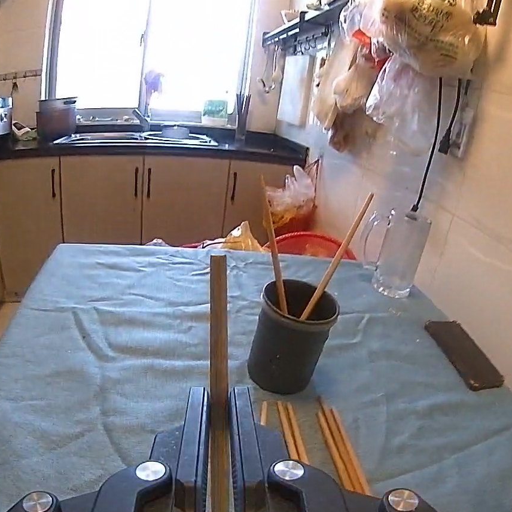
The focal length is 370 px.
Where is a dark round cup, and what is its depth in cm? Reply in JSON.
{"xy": [287, 346], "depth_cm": 35.4}
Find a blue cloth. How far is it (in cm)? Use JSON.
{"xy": [104, 348], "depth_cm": 41.4}
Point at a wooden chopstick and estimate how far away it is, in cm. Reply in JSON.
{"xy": [323, 283], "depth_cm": 38.5}
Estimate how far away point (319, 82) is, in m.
1.196
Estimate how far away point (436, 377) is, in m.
0.434
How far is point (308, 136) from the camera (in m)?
1.478
